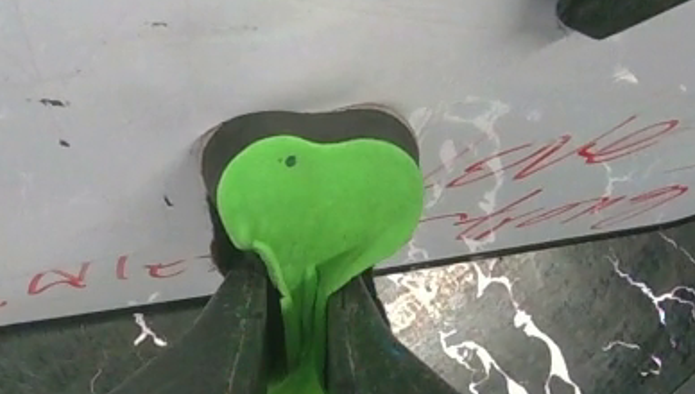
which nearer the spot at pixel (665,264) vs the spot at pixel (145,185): The spot at pixel (145,185).
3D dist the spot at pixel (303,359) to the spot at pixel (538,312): 156 millimetres.
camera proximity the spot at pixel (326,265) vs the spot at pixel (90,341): The spot at pixel (326,265).
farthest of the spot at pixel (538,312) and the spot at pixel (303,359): The spot at pixel (538,312).
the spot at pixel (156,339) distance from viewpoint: 243 millimetres.
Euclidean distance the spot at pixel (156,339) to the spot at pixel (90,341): 20 millimetres.
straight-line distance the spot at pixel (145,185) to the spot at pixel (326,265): 41 millimetres.
